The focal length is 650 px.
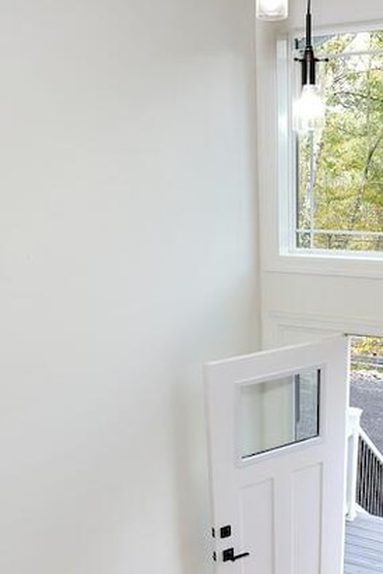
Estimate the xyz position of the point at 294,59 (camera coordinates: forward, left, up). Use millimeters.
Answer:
(3666, -557, 1163)

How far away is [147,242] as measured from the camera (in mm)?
2944

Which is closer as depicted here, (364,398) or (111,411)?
(111,411)

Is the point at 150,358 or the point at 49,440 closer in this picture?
the point at 49,440

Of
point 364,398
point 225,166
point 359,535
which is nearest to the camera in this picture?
point 225,166

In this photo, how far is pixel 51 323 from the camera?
245 cm

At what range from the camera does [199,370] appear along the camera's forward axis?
332cm

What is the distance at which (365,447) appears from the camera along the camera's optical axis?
5957mm

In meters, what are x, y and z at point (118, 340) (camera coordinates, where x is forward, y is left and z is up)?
(2.78, 0.30, -0.24)

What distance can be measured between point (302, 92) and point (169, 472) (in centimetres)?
181

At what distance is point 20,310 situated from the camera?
7.64 ft

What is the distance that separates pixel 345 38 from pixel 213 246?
1277 millimetres

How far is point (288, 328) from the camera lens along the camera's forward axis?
3821 millimetres

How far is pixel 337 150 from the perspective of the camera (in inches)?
145

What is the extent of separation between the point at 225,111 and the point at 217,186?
14.5 inches

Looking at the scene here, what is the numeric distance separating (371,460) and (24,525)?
4.47 metres

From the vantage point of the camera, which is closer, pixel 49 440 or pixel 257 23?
pixel 49 440

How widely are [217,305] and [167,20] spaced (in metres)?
1.30

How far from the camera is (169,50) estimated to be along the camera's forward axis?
3.05 meters

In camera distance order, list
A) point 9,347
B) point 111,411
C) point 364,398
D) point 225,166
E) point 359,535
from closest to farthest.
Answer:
point 9,347 → point 111,411 → point 225,166 → point 359,535 → point 364,398

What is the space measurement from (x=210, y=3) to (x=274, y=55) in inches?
20.9

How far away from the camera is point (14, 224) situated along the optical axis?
2315 mm

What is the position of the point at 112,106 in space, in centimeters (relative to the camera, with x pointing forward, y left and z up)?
(274, 29, 67)
